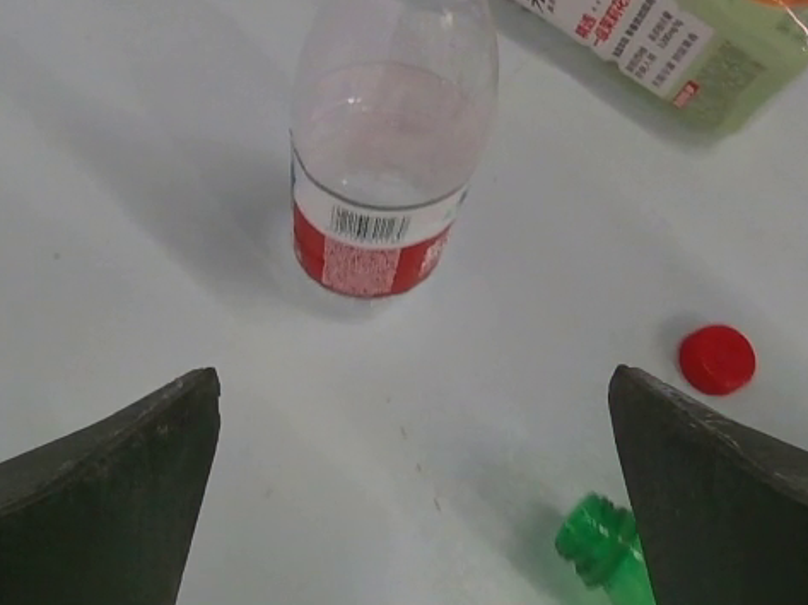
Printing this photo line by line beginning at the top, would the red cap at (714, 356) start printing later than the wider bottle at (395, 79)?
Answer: yes
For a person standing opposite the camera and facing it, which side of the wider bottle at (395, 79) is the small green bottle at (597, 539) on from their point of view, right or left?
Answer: left
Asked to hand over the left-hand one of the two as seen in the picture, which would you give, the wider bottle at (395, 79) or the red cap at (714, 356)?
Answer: the wider bottle
